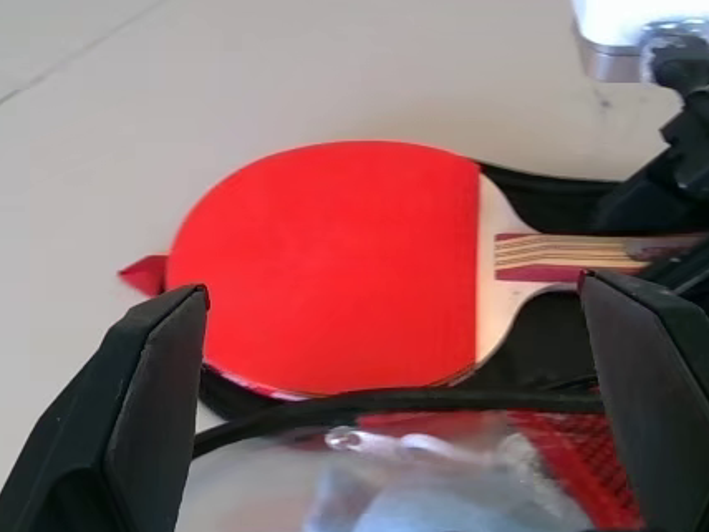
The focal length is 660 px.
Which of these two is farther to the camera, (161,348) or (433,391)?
(433,391)

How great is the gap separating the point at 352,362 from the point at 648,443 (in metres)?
0.163

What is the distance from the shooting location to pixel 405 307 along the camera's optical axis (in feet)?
0.871

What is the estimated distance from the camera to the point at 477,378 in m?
0.249

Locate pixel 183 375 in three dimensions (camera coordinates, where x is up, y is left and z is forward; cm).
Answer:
(-1.8, 2.8, 10.8)

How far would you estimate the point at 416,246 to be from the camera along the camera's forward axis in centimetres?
28.5

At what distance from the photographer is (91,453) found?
0.077m

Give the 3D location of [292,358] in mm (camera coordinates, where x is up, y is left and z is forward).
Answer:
(-36, 24, 251)

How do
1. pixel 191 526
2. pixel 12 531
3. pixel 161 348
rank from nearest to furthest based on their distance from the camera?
pixel 12 531
pixel 161 348
pixel 191 526

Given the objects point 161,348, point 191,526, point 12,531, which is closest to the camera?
point 12,531

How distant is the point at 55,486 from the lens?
0.241ft

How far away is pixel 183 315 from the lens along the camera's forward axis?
0.110 m

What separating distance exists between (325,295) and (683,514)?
195 mm

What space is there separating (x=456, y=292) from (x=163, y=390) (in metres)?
0.185

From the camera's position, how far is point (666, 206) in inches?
10.62

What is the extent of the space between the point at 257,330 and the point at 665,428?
189mm

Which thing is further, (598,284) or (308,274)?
(308,274)

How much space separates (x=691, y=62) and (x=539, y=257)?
9.6 centimetres

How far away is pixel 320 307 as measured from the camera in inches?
10.48

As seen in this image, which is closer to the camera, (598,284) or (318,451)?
(598,284)

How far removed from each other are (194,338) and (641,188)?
21.8cm

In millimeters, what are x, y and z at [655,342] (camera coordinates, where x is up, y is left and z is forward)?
(-11, -43, 94)

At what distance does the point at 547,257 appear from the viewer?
275 mm
